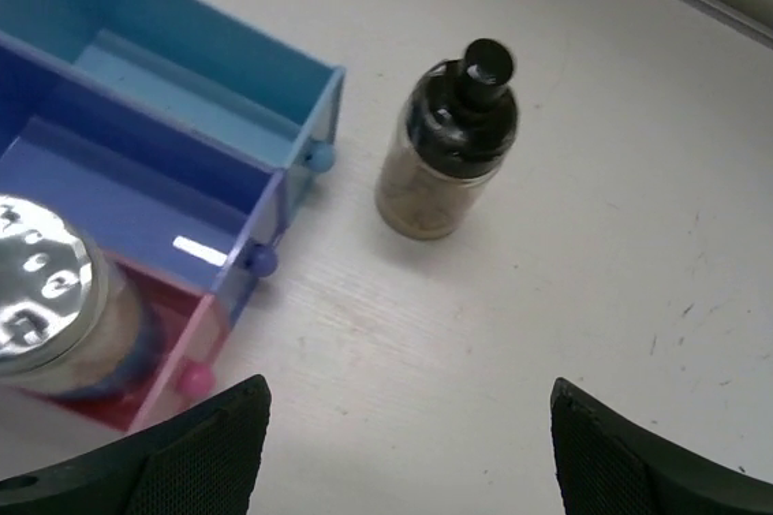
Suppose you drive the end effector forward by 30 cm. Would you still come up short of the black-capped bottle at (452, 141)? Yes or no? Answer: no
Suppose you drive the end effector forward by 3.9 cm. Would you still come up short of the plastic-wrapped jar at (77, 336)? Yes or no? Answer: no
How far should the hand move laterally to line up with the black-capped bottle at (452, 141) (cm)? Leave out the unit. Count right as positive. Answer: 1.6
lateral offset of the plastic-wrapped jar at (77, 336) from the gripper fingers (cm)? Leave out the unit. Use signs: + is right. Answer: -10.8
